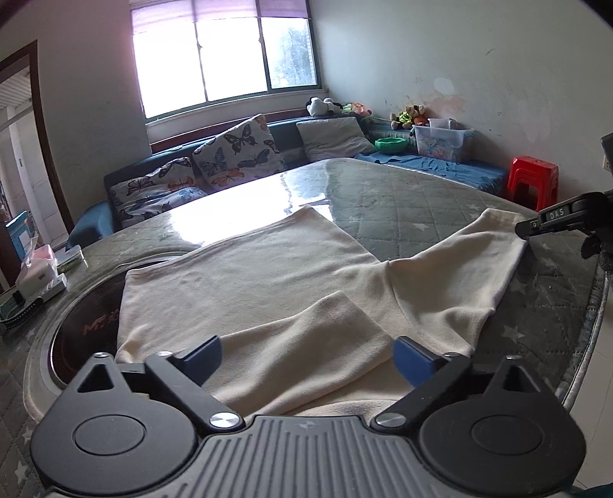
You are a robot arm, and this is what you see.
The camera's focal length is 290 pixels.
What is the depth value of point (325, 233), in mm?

Estimated at 365 millimetres.

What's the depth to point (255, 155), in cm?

Around 197.9 centimetres.

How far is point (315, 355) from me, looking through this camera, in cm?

19.7 centimetres.

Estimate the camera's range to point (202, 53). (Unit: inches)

About 84.6 inches.

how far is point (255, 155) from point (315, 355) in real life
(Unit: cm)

Just about 203.8 centimetres.

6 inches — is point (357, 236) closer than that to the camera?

no

